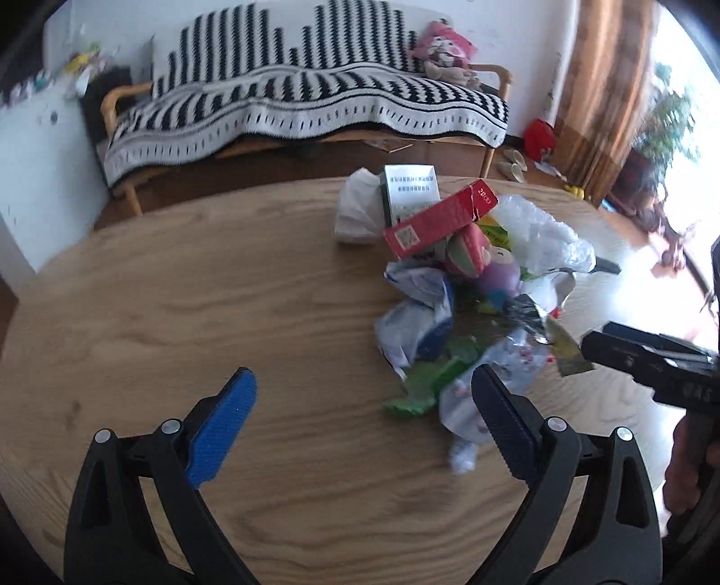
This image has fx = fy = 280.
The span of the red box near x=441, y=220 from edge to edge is 25 mm.
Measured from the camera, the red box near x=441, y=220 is 188 mm away.
